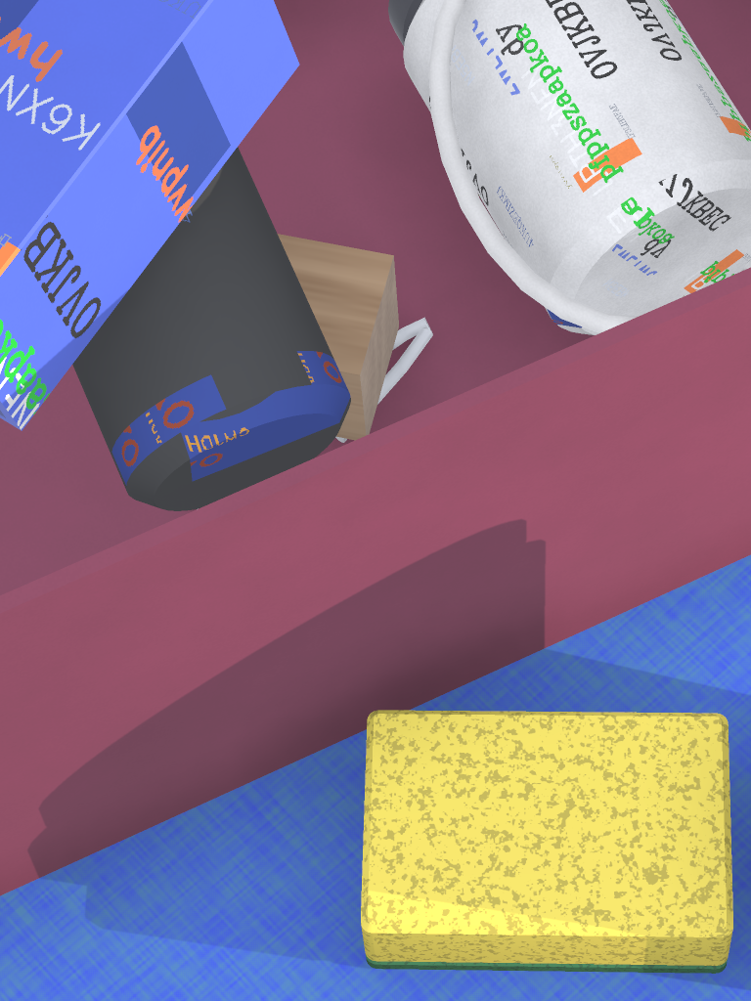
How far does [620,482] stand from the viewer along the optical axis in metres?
0.84

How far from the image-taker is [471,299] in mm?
967

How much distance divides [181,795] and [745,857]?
16.6cm

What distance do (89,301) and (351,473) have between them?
10.1cm

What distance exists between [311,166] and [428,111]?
1.73 inches

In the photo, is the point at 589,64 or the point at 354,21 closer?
the point at 589,64

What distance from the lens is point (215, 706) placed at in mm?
842

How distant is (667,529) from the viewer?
880mm

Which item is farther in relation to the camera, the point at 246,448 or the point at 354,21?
the point at 354,21

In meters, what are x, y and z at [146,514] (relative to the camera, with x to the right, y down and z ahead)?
(-0.071, 0.004, 0.937)

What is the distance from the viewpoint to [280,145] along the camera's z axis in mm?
998

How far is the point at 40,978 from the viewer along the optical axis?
2.867 ft

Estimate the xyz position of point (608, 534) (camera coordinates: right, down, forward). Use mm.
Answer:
(67, 10, 864)

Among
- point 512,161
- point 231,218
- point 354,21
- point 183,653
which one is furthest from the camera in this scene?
point 354,21

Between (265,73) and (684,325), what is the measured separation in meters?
0.14

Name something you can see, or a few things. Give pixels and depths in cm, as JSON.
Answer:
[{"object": "sponge", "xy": [547, 842], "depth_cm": 84.9}]

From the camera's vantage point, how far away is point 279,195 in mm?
989

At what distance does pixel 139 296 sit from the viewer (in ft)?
2.77
